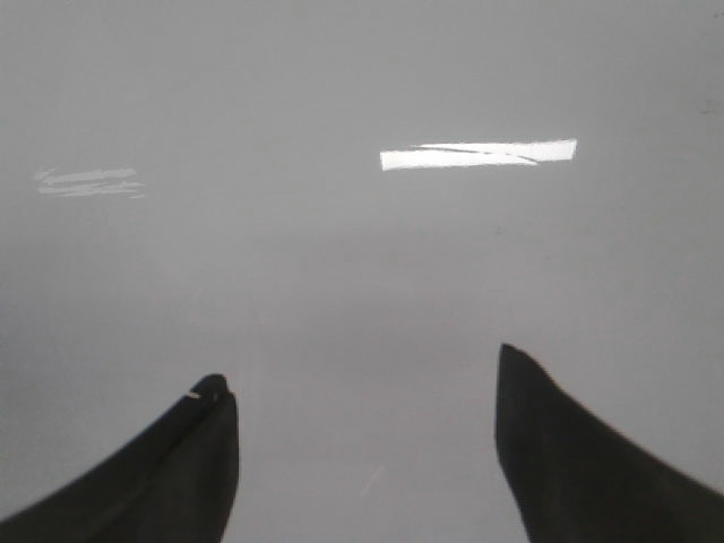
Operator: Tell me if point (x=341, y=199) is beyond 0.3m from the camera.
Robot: Yes
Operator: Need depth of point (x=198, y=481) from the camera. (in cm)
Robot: Around 9.2cm
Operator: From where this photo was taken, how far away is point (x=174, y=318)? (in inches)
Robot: Around 16.0in
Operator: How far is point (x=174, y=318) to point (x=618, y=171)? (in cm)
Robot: Around 32.2cm
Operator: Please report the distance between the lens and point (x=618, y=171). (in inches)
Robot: Around 14.4in
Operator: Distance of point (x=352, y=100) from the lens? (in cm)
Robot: Around 38.2cm
